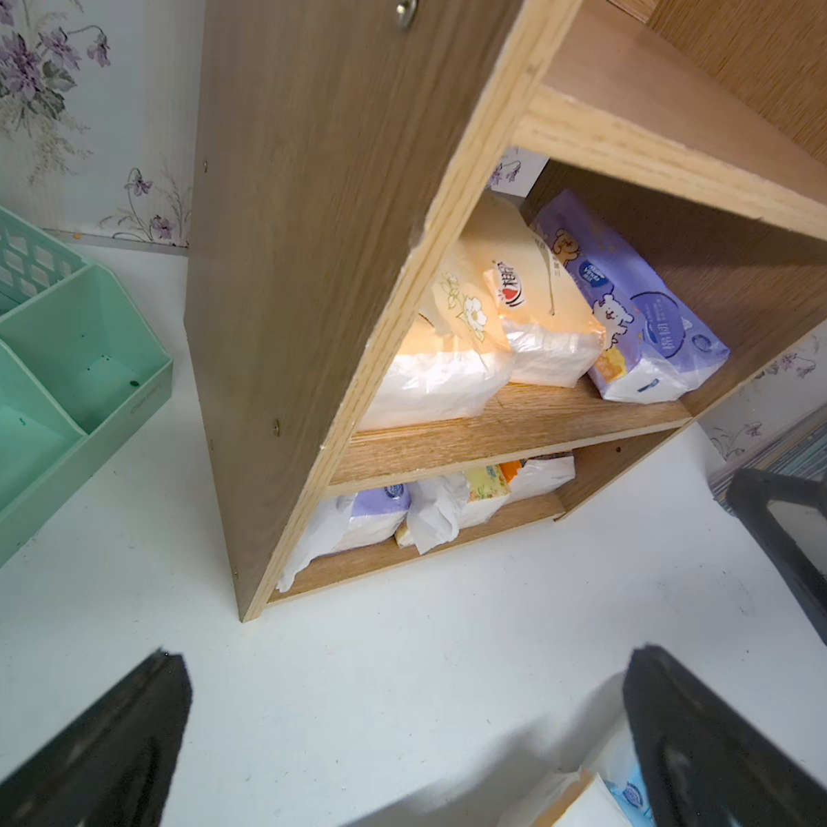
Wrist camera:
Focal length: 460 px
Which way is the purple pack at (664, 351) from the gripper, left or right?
right
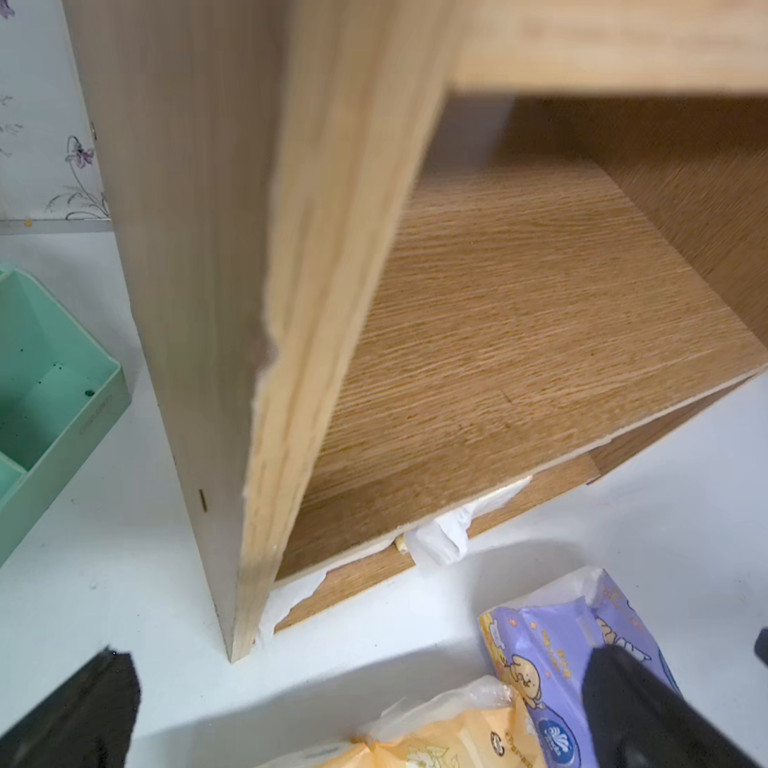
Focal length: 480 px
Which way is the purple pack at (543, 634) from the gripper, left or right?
right
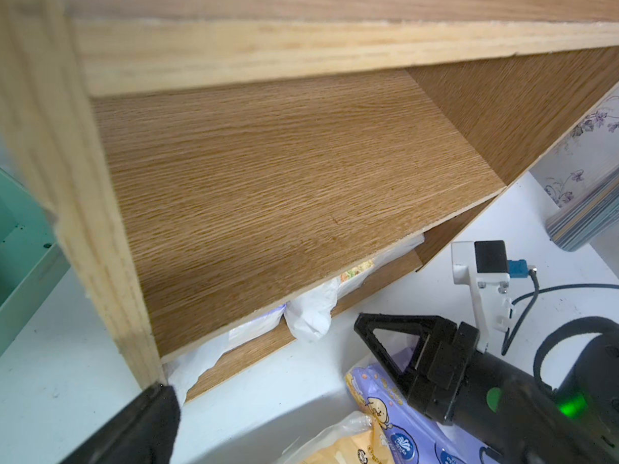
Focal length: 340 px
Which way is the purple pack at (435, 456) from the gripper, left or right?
right
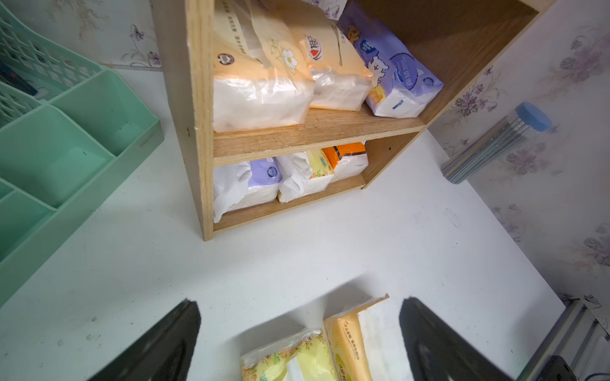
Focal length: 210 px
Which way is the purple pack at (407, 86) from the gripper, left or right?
right
